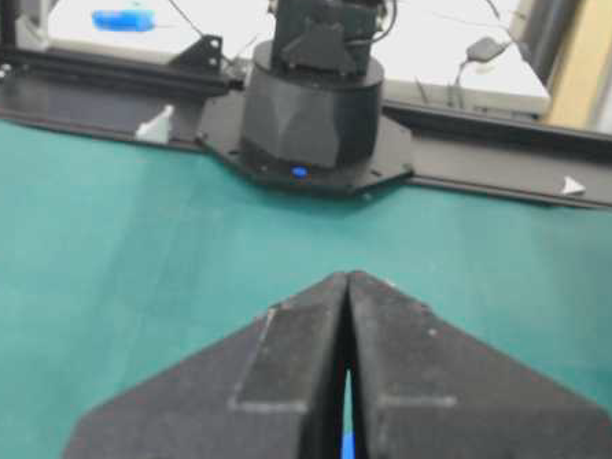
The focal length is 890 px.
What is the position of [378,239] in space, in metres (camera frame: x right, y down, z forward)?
(0.059, 0.008, 0.732)

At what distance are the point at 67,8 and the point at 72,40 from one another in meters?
0.11

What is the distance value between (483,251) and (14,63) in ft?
1.74

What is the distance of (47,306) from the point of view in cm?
59.0

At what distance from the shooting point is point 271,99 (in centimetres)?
77.7

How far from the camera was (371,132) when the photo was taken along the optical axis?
0.81 m

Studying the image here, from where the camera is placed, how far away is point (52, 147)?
78.5cm

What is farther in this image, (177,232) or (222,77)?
(222,77)

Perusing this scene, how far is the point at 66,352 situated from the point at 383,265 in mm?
259

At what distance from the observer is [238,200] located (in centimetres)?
75.2

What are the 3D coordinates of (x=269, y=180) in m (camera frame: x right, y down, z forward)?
(-0.031, -0.042, 0.767)

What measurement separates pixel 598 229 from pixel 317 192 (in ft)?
0.86

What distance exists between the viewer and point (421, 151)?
2.963ft

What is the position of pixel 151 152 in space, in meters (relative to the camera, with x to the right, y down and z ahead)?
(-0.137, -0.068, 0.803)

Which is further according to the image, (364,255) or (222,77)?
(222,77)

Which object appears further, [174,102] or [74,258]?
[174,102]

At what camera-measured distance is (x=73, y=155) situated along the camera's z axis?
2.554 feet

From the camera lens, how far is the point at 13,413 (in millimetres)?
501

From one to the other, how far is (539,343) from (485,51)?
0.71 meters

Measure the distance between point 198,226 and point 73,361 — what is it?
18.9 cm

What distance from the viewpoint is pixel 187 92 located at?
0.94 m
